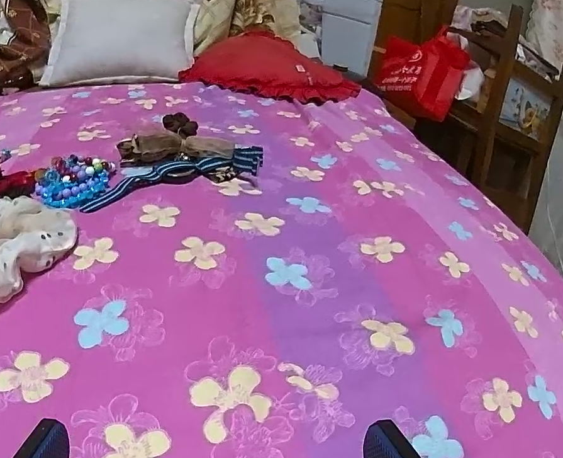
point (484, 372) distance from viewpoint (centimetres)	26.1
point (205, 419) range from camera (centimetres)	18.5
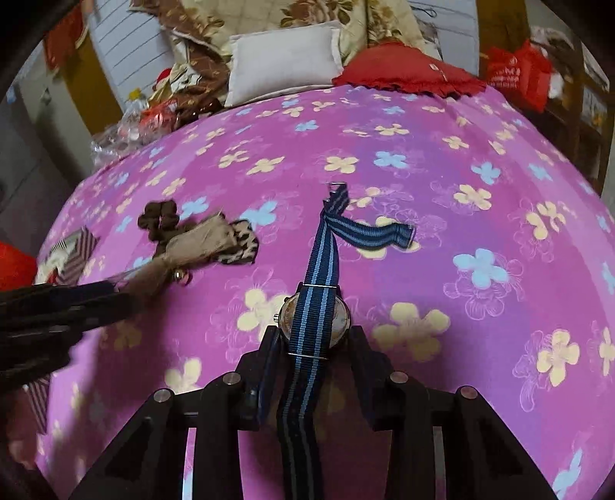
point (231, 156) distance from viewpoint (centimetres)	29.6
point (411, 309) range from camera (centimetres)	13.3
